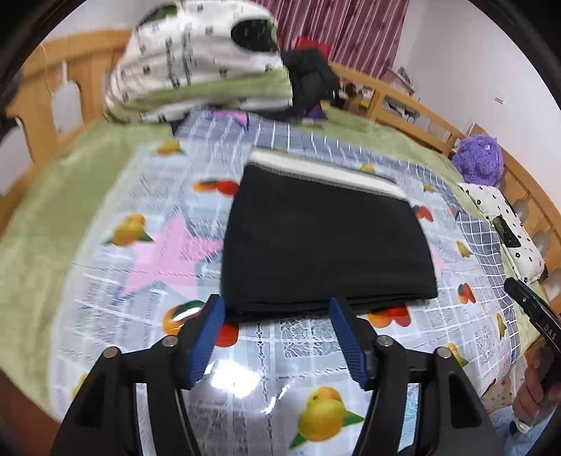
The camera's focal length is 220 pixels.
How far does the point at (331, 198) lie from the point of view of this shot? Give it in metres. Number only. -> 0.325
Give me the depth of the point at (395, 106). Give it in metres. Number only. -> 1.577
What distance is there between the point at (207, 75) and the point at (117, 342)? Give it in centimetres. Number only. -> 66.1
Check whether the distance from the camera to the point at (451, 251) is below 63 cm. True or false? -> true
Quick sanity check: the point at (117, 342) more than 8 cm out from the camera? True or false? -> true
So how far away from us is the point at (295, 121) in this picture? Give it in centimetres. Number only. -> 64.0
